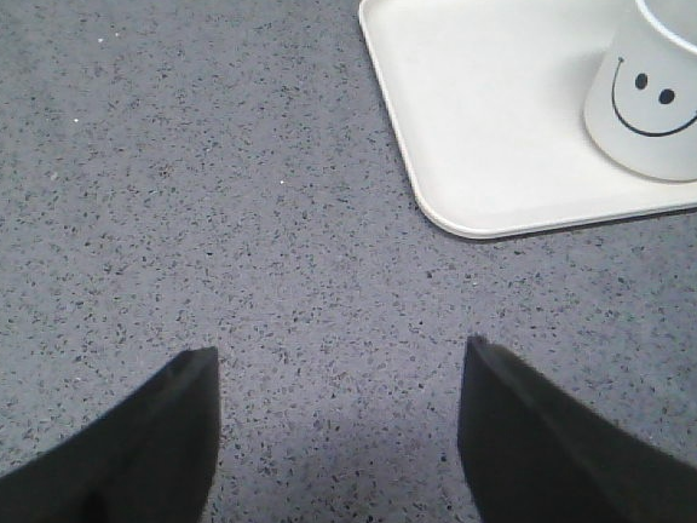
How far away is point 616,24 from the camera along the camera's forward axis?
0.42 meters

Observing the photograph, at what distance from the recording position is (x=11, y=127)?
354mm

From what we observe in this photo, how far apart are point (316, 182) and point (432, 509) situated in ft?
0.59

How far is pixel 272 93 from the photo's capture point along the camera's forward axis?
0.38 m

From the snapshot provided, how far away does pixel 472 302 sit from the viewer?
0.30 metres

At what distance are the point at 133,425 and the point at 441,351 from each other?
0.22 metres

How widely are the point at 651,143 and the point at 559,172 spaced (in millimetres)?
49

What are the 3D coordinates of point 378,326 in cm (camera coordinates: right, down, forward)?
(1.5, 3.2, 29.3)

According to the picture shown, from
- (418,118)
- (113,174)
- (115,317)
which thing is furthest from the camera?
(418,118)

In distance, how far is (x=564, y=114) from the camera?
37.0 cm

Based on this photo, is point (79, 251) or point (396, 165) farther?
point (396, 165)

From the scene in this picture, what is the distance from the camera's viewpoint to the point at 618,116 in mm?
319

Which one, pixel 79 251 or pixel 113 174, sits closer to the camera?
pixel 79 251

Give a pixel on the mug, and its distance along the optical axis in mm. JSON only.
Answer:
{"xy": [661, 104], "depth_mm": 299}

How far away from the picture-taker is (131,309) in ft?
0.96

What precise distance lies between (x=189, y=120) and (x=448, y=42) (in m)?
0.18

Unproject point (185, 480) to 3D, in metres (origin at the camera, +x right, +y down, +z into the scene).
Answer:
(-0.027, 0.036, 0.098)

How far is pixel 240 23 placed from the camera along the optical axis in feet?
1.35
